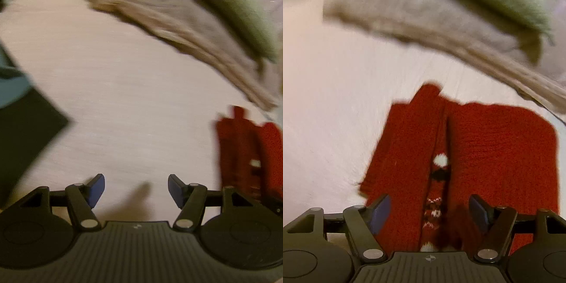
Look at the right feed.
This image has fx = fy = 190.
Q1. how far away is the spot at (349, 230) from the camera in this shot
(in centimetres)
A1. 7.0 cm

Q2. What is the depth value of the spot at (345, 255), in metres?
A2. 0.054 m

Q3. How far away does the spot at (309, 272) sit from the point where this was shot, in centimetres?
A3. 4.1 cm

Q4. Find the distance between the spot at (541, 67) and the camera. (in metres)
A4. 0.404 m

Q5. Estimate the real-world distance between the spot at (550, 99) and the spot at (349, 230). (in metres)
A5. 0.512 m

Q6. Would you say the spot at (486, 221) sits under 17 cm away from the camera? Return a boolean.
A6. true

